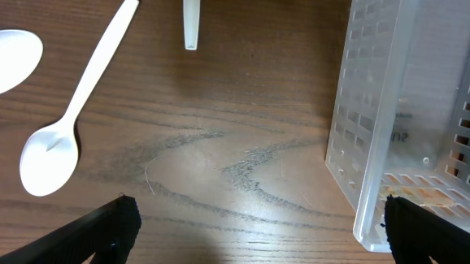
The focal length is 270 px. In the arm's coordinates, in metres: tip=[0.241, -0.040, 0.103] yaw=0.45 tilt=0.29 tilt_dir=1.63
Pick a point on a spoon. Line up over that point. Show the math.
Spoon: at (19, 44)
Spot straight below the gripper: (241, 133)
Error right in the image ≈ -0.152 m
Error up in the image ≈ 0.065 m
Image right, in the arm's axes = (cos(yaw), sin(yaw)) = (cos(0.45), sin(0.45)) = (0.900, 0.435)
Image up, in the arm's axes = (-sin(yaw), cos(yaw)) = (-0.435, 0.900)
Move = error right · image right + error up · image up = -0.152 · (0.900, 0.435) + 0.065 · (-0.435, 0.900) = (-0.165, -0.008) m
Goal = tip + move = (0.241, -0.040) + (-0.165, -0.008) = (0.076, -0.048) m
Length of the move = √((-0.165)² + (-0.008)²) = 0.165 m
Already lined up (within 0.02 m)? 0.165 ≥ 0.02, so no
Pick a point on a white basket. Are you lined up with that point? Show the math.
White basket: at (422, 147)
Spot straight below the gripper: (241, 133)
Error right in the image ≈ 0.154 m
Error up in the image ≈ -0.014 m
Image right, in the arm's axes = (cos(yaw), sin(yaw)) = (cos(0.45), sin(0.45)) = (0.900, 0.435)
Image up, in the arm's axes = (-sin(yaw), cos(yaw)) = (-0.435, 0.900)
Move = error right · image right + error up · image up = 0.154 · (0.900, 0.435) + (-0.014) · (-0.435, 0.900) = (0.145, 0.054) m
Goal = tip + move = (0.241, -0.040) + (0.145, 0.054) = (0.386, 0.014) m
Length of the move = √(0.145² + 0.054²) = 0.155 m
Lined up (within 0.02 m)? 0.155 ≥ 0.02, so no
